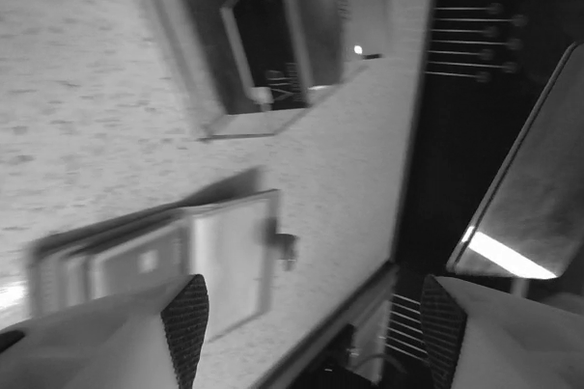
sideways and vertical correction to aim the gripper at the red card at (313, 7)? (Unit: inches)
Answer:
left 0.1, up 2.0
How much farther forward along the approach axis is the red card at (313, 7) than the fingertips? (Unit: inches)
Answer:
6.2
